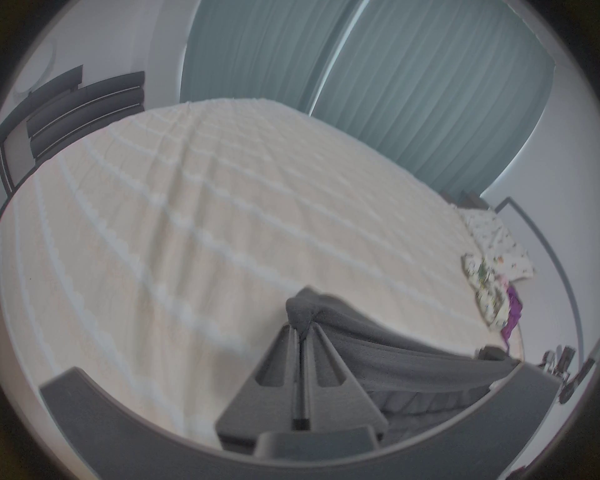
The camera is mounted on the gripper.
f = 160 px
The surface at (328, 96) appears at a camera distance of 101.4 cm.
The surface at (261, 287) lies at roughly 15.8 cm from the camera.
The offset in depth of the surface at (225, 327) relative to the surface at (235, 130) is -24.9 cm.
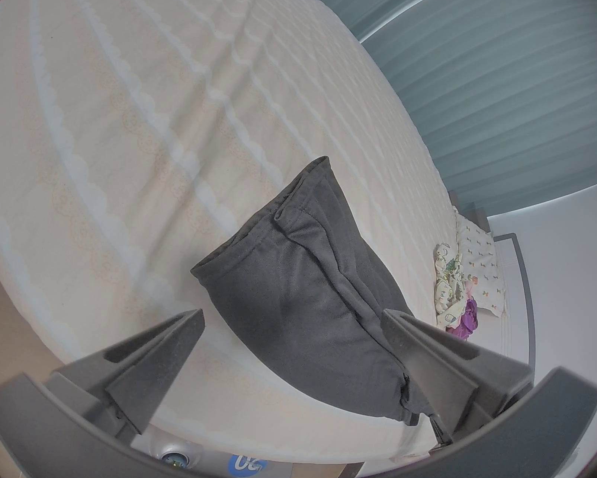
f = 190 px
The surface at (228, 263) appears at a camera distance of 13.6 cm.
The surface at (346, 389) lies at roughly 20.6 cm from the camera.
